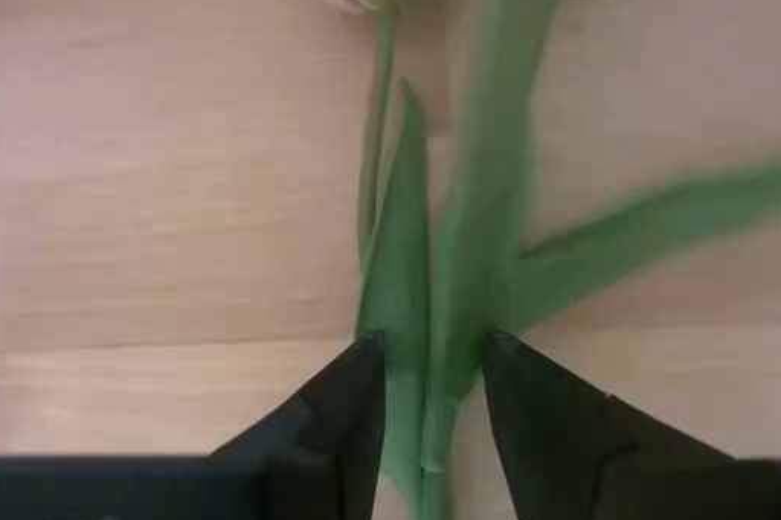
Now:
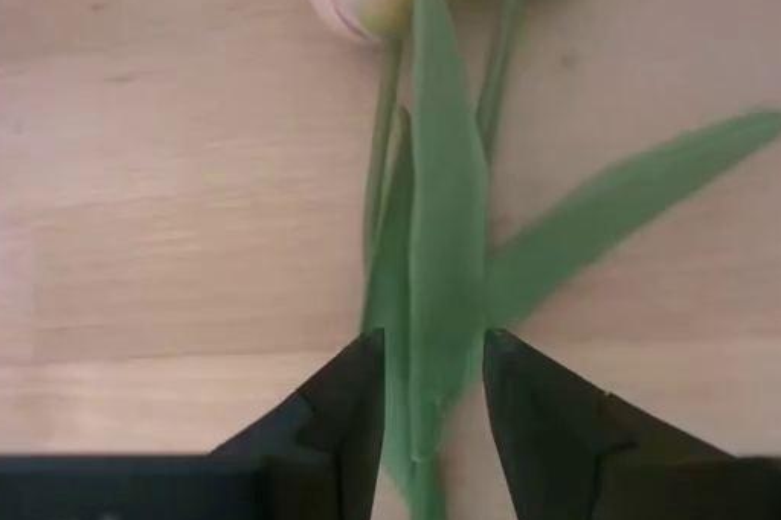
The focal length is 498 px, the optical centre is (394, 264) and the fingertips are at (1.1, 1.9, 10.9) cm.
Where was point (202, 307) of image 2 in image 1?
[181, 291]
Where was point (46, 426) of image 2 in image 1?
[12, 419]
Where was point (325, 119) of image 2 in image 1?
[312, 92]
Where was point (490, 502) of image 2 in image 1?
[490, 501]
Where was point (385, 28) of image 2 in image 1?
out of view
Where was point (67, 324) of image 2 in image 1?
[33, 309]
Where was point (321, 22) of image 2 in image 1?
out of view
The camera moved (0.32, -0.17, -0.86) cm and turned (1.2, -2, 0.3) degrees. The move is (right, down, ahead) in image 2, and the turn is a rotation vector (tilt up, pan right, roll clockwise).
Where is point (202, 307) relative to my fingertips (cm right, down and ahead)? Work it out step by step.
Match in image 1: (181, 291)
Lens distortion: small
With the camera's turn undone = (181, 291) rotated by (-1.2, 2, -0.3) degrees = (201, 302)
Shift in y = 302 - 307 = -5 px, too small to triangulate
Depth ≈ 13.9 cm
Right of the camera = (x - centre x) · depth / focal length = (202 - 394) · 13.9 / 498 = -5.4 cm
Down from the camera = (y - centre y) · depth / focal length = (307 - 264) · 13.9 / 498 = 1.2 cm
From the fingertips = (right, down, depth) - fingertips = (-5.4, 1.2, 13.9) - (1.1, 1.9, 10.9) = (-6.5, -0.7, 3.0) cm
Would closing now pinch that exact spot? no
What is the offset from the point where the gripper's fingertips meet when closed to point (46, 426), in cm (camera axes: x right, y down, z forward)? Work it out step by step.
Match in image 1: (12, 419)
Lens distortion: small
With the camera's turn undone = (12, 419) rotated by (-1.2, 2, -0.3) degrees = (37, 428)
Shift in x = 37 - 46 = -9 px, too small to triangulate
Depth ≈ 14.8 cm
Right of the camera ≈ -10.5 cm
Down from the camera ≈ 4.9 cm
From the fingertips = (right, down, depth) - fingertips = (-10.5, 4.9, 14.8) - (1.1, 1.9, 10.9) = (-11.6, 3.0, 3.9) cm
Would closing now pinch that exact spot? no
